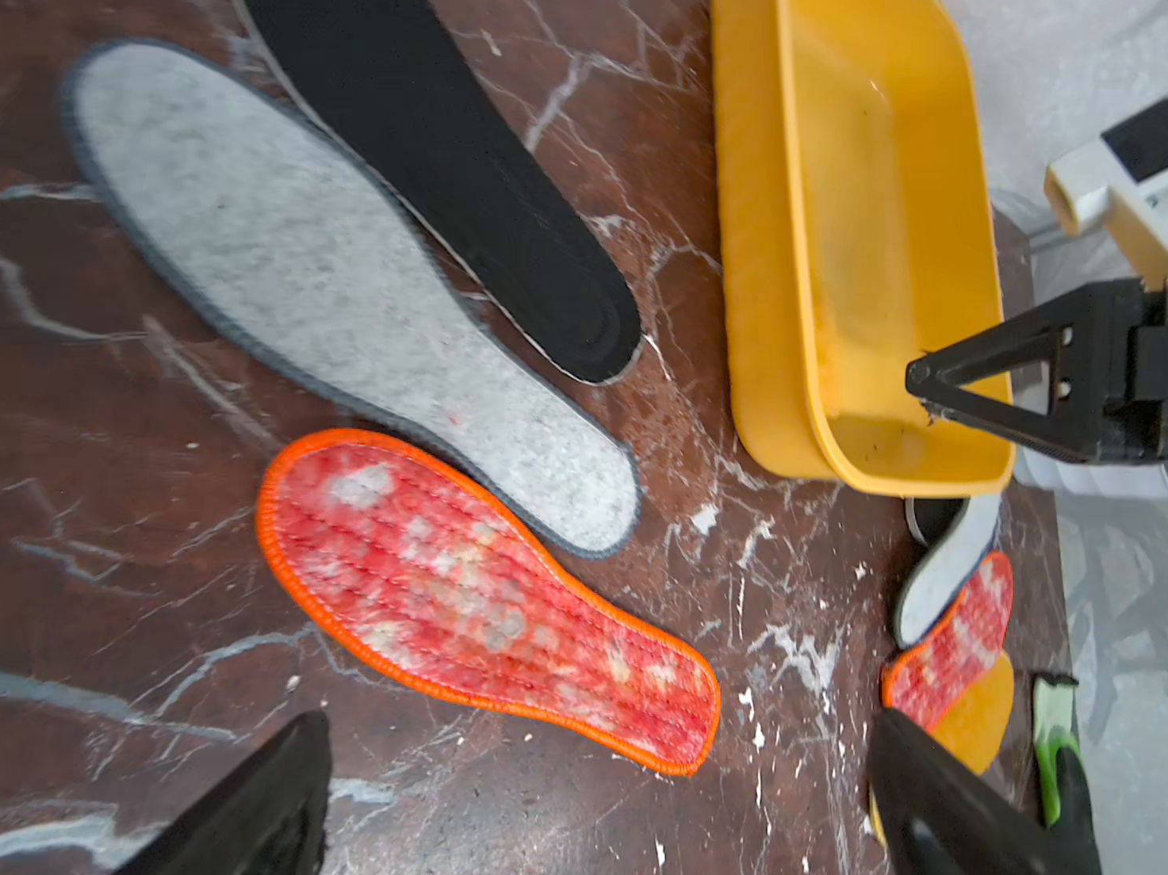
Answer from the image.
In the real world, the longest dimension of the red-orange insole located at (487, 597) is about 23 cm.
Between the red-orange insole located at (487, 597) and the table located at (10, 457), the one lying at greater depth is the red-orange insole.
